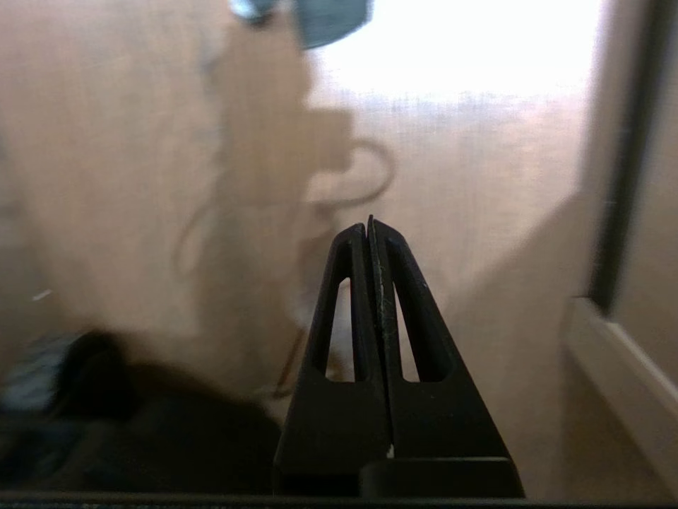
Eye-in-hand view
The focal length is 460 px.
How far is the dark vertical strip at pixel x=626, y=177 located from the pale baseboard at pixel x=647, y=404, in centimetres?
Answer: 20.0
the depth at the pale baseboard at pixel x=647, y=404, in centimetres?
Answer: 38.0
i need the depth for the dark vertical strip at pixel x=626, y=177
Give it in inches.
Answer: 16.5
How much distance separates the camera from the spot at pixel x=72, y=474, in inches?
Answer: 13.0
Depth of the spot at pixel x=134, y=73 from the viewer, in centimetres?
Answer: 42.2
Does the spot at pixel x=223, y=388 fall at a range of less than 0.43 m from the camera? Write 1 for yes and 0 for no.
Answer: 0
